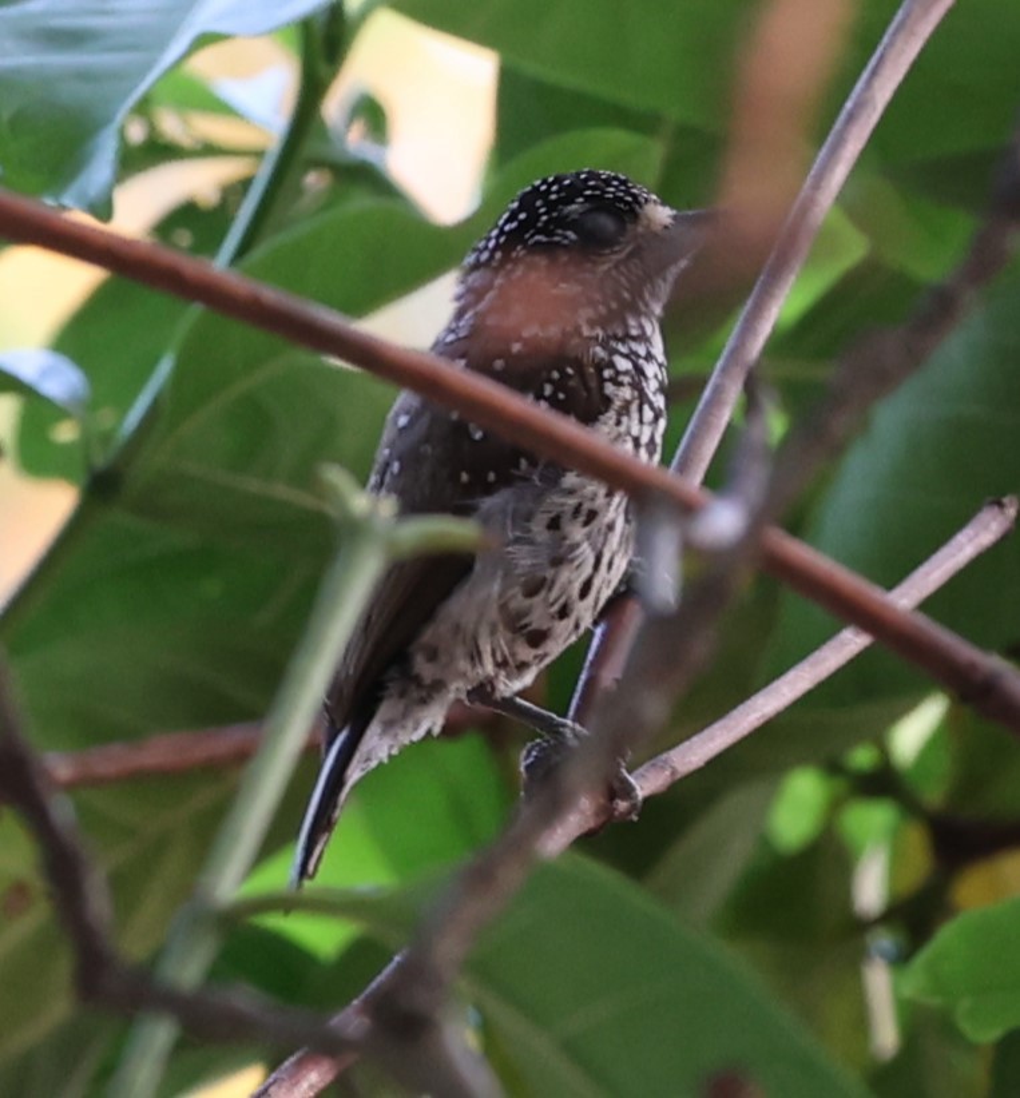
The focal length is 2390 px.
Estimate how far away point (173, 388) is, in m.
0.236
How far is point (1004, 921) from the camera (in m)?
0.219
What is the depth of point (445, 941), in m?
0.138
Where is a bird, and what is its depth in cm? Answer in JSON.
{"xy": [522, 500], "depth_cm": 26.2}
